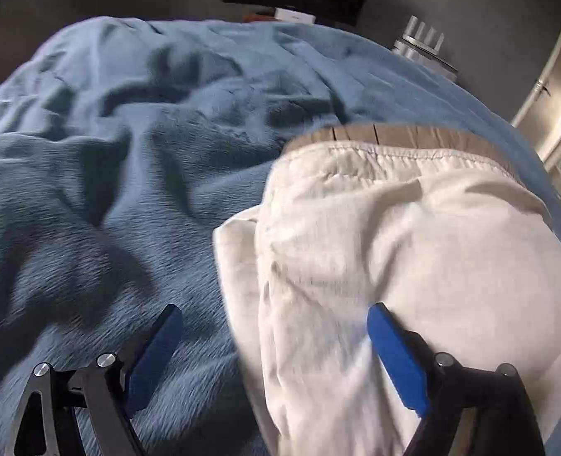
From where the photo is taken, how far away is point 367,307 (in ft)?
0.369

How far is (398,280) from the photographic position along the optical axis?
11.8cm

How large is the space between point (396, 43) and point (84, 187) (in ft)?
5.718

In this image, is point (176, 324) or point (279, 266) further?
point (279, 266)

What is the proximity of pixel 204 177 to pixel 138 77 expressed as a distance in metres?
0.193

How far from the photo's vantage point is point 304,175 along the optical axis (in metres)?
0.150

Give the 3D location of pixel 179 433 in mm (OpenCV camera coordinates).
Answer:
(-47, 96, 84)

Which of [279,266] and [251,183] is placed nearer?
[279,266]

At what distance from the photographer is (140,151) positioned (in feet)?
0.616

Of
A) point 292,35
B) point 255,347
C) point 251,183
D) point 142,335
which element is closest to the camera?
point 142,335

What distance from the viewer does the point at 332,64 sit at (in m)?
0.368

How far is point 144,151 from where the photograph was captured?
18.7 centimetres

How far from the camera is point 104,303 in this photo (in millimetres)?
114

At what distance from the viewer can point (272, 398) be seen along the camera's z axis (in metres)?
0.095

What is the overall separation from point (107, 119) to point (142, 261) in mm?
174

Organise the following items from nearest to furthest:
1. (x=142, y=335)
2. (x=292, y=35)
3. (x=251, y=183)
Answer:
(x=142, y=335) → (x=251, y=183) → (x=292, y=35)

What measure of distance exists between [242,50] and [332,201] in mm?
351

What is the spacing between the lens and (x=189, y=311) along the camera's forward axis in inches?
5.32

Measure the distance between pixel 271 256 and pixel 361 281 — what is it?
0.152 ft

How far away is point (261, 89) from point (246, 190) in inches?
6.17

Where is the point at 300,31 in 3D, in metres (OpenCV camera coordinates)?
(0.043, -0.413, 0.420)

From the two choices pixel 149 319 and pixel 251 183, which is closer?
pixel 149 319

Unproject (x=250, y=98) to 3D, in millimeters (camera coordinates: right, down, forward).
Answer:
(-33, -147, 262)
